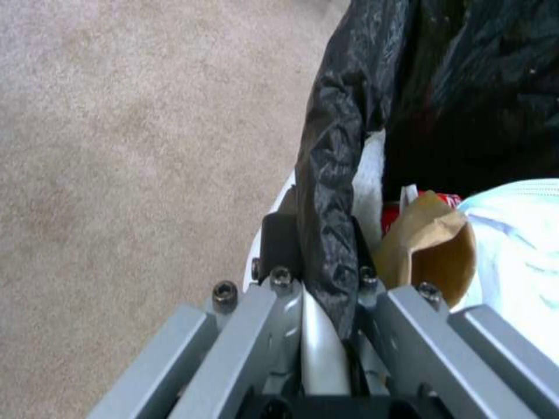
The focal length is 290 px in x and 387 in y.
The point at (66, 163) lies at roughly 44.9 cm from the camera.
The point at (223, 141) lies at roughly 59.4 cm from the camera.
In this image, the depth of the point at (94, 30) is roughly 58.2 cm.
From the camera's viewpoint, the farther of the point at (143, 223) and the point at (232, 55) is the point at (232, 55).
Of the point at (105, 23) and the point at (512, 45), the one in front from the camera's view is the point at (512, 45).
